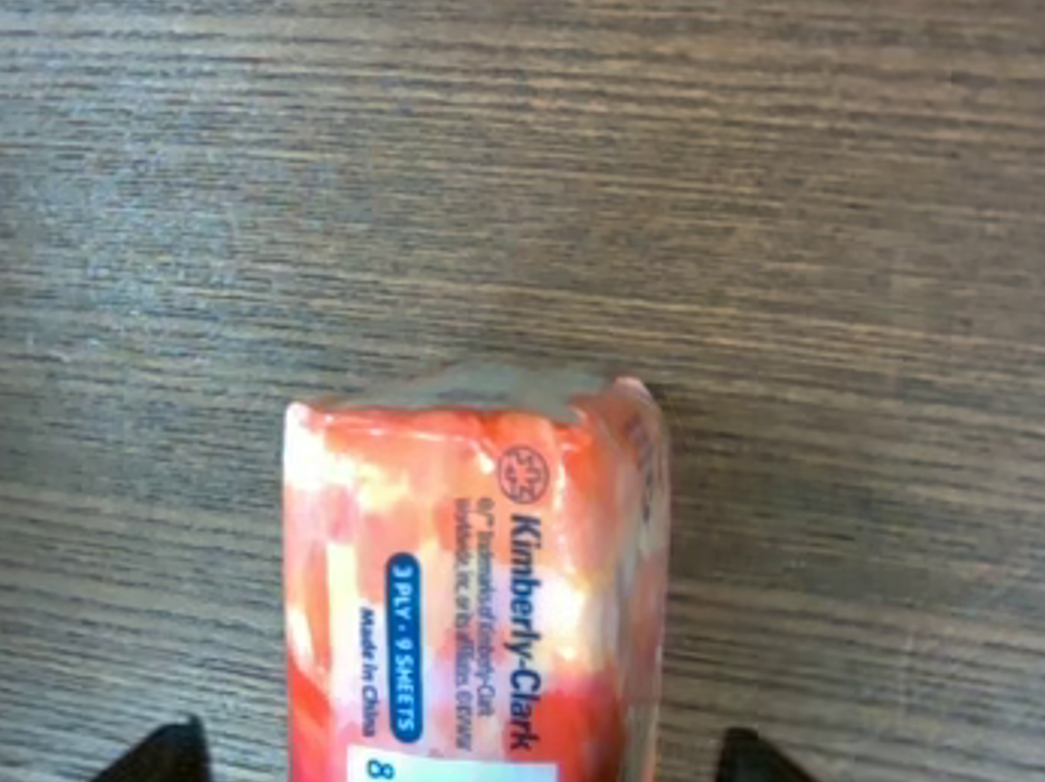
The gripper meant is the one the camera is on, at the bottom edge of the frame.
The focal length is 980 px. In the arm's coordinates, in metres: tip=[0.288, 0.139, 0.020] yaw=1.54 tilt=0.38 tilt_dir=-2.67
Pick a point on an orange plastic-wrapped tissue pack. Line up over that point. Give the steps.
Orange plastic-wrapped tissue pack: pixel (469, 599)
Going straight down, the gripper lands at: (456, 773)
Gap right in the picture ≈ 0.005 m
Gap up in the picture ≈ 0.024 m
Picture right, in the arm's axes = (cos(yaw), sin(yaw)) = (cos(1.54), sin(1.54)) = (0.031, 1.000)
Picture up, in the arm's axes = (-sin(yaw), cos(yaw)) = (-1.000, 0.031)
Move = gap right · picture right + gap up · picture up = 0.005 · (0.031, 1.000) + 0.024 · (-1.000, 0.031) = (-0.024, 0.006) m
Target = tip + move = (0.288, 0.139) + (-0.024, 0.006) = (0.264, 0.145) m
Length of the move = √((-0.024)² + 0.006²) = 0.025 m
Lined up before the move (within 0.02 m)? 0.025 ≥ 0.02, so no
